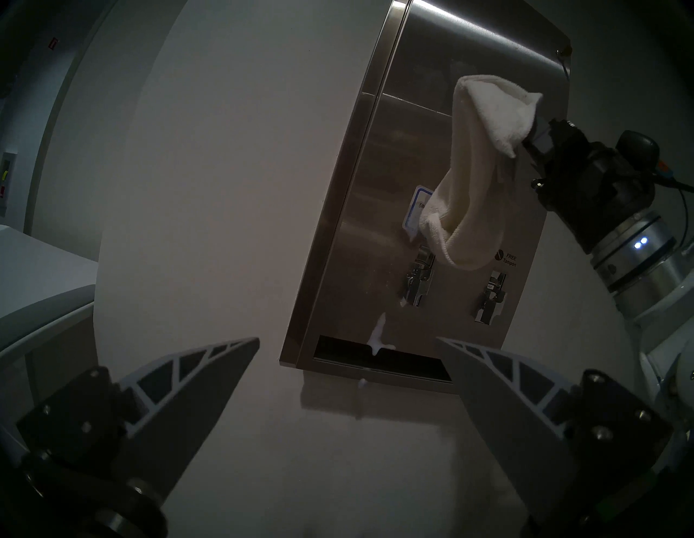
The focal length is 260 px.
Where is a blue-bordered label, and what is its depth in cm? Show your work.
Pixel: (415, 207)
Edge pixels: (407, 234), (425, 187)
Apparent size = √((425 - 407)² + (234 - 187)²) = 50 px
Real size ≈ 6.4 cm
Distance from the camera = focal length × real size / apparent size = 260 × 6.4 / 50 = 33.3 cm
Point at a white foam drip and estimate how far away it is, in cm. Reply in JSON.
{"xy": [379, 335], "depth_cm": 34.8}
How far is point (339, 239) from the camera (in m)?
0.317
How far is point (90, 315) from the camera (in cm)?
33.0
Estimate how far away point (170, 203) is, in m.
0.358
